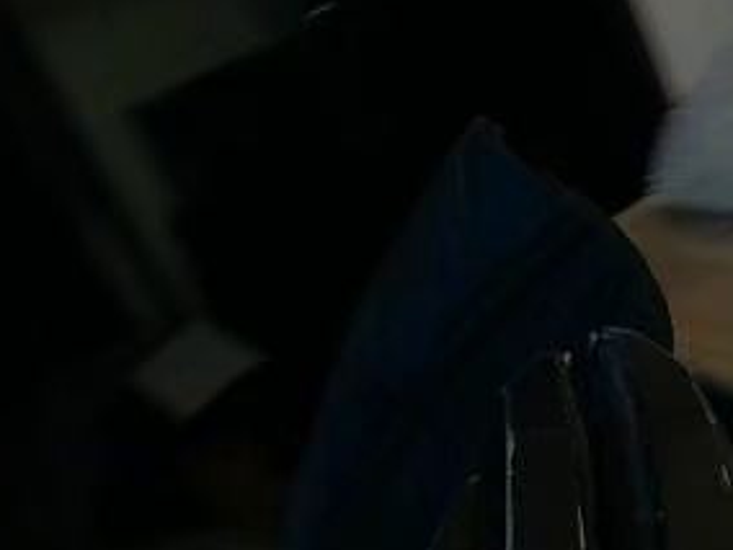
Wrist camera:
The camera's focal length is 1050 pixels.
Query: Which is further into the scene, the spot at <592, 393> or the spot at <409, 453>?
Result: spot at <409, 453>
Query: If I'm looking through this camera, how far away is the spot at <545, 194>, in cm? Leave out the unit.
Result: 11.8
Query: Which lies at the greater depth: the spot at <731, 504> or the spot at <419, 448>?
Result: spot at <419, 448>
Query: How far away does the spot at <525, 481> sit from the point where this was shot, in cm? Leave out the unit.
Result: 8.2
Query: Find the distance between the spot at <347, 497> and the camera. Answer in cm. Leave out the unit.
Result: 12.1
